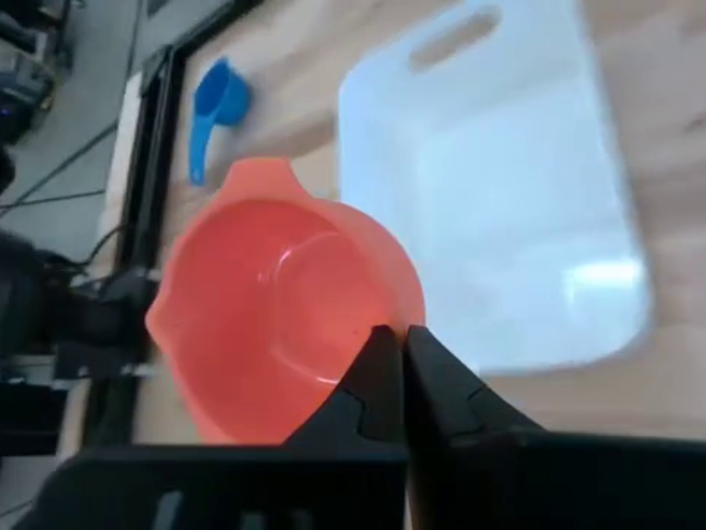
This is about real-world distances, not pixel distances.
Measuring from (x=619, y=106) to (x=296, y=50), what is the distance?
1.069 ft

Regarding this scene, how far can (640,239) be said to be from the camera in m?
0.251

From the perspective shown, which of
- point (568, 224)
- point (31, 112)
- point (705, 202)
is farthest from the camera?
point (31, 112)

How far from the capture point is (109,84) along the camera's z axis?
295.2 centimetres

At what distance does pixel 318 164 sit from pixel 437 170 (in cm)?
12.5

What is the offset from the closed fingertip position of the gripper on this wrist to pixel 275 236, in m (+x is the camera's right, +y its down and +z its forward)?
(-0.032, -0.028, 0.032)

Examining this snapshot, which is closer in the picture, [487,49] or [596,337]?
[596,337]

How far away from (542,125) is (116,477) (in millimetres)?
317

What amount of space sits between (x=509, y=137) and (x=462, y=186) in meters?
0.043

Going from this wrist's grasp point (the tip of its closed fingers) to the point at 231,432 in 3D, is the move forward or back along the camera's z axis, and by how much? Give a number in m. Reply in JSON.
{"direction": "forward", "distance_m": 0.022}

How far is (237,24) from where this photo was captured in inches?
22.68

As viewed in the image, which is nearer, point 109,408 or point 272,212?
point 272,212

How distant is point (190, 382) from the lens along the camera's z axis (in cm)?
13.9

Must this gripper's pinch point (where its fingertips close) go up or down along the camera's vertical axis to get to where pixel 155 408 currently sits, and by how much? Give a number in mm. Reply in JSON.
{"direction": "down", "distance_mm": 126}

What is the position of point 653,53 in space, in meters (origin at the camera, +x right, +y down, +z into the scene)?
(0.172, -0.121, 0.273)

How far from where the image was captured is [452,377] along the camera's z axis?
0.255ft

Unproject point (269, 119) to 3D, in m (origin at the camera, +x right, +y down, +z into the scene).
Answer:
(-0.085, -0.148, 0.482)

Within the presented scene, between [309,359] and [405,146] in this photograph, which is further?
[405,146]

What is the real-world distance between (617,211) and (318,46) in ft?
1.080

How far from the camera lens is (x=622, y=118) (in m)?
0.274

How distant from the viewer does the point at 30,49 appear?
360.4 centimetres

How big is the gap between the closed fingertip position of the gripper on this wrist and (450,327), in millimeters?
198

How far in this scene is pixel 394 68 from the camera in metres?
0.297

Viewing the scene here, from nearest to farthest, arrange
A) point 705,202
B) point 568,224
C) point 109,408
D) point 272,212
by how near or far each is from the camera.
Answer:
1. point 272,212
2. point 705,202
3. point 568,224
4. point 109,408

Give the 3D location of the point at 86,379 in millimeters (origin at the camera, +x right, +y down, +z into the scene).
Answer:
(-288, 123, 500)

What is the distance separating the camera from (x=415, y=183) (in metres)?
0.344

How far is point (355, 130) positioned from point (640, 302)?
18.8 centimetres
